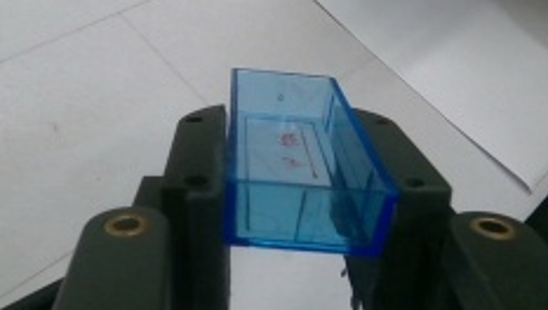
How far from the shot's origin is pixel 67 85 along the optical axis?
0.215 metres

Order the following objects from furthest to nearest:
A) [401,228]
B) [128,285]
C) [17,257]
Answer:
1. [17,257]
2. [401,228]
3. [128,285]

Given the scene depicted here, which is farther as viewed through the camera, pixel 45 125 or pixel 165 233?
pixel 45 125

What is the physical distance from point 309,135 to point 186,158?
3.4 centimetres

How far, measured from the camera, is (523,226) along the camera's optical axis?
0.274 ft

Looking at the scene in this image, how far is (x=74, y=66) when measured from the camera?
8.72 inches

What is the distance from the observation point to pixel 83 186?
0.624 ft

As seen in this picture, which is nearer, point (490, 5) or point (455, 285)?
point (455, 285)

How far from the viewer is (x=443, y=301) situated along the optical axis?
0.085 metres

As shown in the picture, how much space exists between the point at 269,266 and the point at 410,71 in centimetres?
13.8

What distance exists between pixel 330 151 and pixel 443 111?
0.167 meters

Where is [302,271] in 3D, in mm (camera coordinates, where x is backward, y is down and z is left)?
(-194, 45, -11)

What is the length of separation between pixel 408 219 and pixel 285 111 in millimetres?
50

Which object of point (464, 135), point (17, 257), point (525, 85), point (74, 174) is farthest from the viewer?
point (525, 85)

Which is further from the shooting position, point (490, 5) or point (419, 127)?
point (490, 5)

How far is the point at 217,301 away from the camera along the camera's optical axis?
8.8 centimetres

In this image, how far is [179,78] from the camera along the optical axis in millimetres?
233

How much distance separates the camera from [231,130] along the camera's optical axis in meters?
0.109

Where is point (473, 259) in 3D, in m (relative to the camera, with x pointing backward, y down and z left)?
(-0.074, 0.015, -0.029)

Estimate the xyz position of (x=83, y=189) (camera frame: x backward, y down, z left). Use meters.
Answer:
(-0.190, 0.013, 0.073)

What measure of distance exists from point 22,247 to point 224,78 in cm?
11.6

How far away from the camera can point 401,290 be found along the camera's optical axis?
0.304 ft

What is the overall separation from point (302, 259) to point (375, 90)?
0.340 feet
